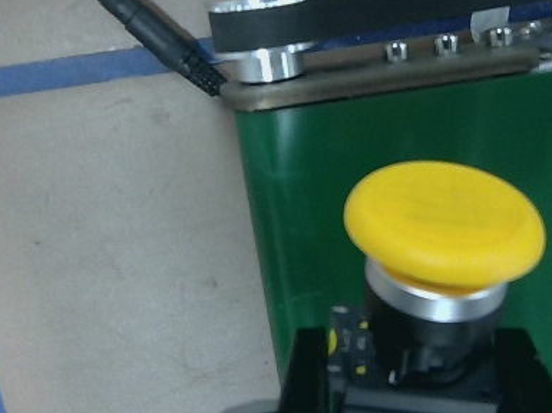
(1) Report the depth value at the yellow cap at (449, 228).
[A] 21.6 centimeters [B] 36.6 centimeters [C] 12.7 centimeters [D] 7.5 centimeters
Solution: C
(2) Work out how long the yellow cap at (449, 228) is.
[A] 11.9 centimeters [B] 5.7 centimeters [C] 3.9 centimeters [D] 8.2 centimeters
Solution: C
